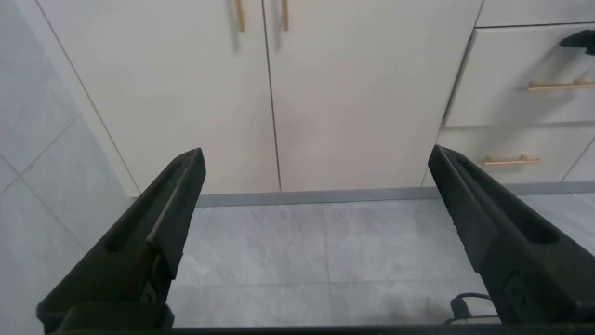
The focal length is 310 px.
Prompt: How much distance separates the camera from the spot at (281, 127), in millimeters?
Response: about 744 mm

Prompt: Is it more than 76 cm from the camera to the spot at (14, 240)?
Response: no

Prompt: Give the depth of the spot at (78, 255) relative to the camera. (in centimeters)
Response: about 66.0 cm

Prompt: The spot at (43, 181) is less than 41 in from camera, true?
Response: yes

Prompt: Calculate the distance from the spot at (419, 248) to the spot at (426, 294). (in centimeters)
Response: about 13.4 cm

